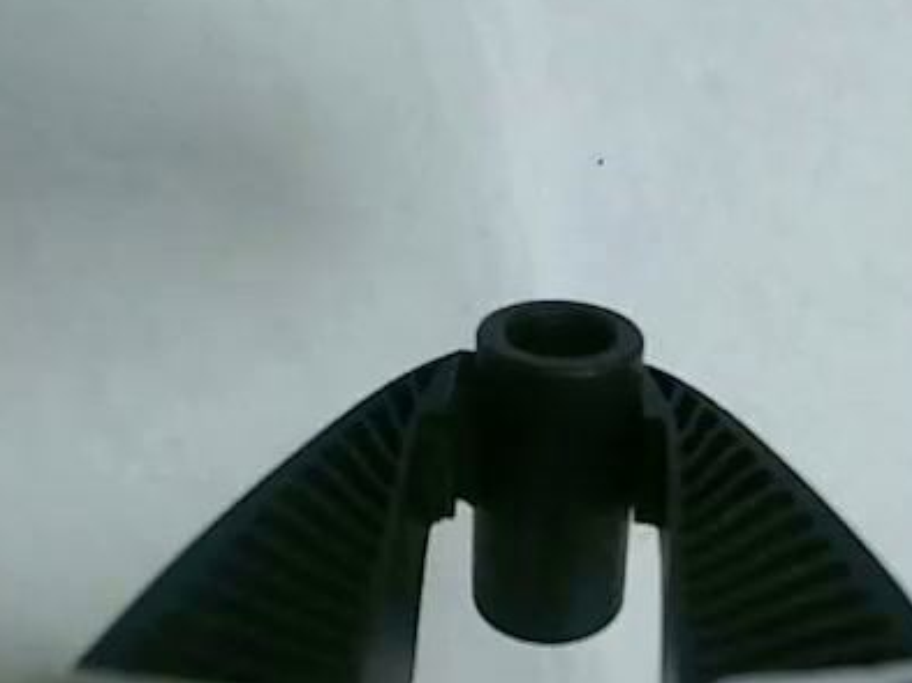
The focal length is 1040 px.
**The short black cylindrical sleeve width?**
1.9 cm

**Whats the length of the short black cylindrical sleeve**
4.4 cm

